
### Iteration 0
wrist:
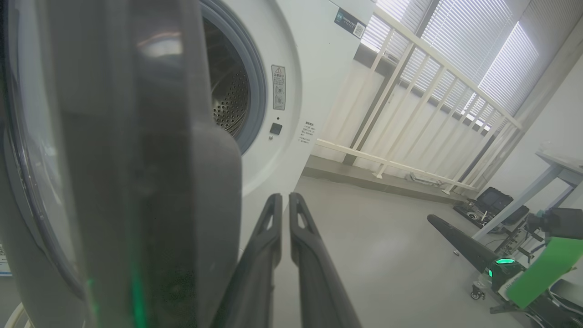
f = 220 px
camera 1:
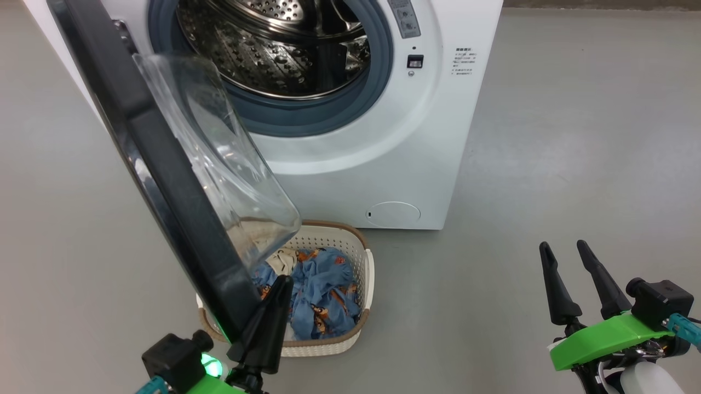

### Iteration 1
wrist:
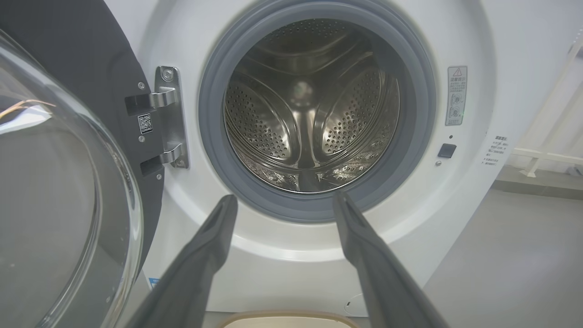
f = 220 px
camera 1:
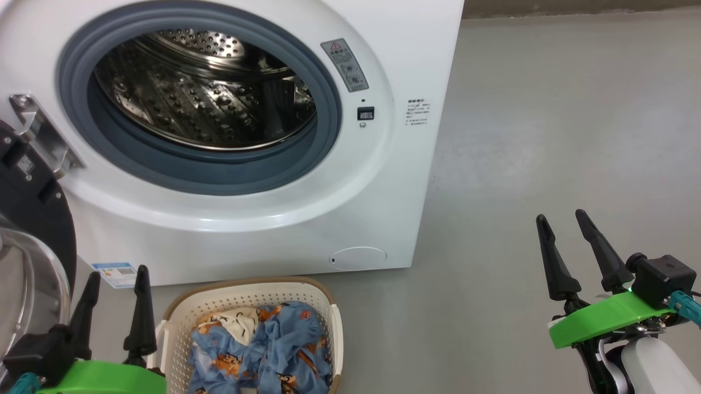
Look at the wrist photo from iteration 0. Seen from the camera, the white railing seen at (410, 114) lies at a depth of 172cm.
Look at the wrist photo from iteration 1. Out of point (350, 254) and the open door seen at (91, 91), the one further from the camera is the open door seen at (91, 91).
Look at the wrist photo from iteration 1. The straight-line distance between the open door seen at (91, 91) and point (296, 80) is 50cm.
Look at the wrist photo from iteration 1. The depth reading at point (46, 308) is 19cm.
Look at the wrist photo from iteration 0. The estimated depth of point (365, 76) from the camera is 147cm.
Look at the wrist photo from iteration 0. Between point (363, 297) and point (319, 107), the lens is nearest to point (319, 107).
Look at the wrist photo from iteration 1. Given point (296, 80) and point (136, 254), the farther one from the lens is point (296, 80).
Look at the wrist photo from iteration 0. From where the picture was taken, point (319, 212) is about 116cm away.
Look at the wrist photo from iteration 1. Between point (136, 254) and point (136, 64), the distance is 19cm.
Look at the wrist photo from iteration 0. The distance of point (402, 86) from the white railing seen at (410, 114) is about 25cm.
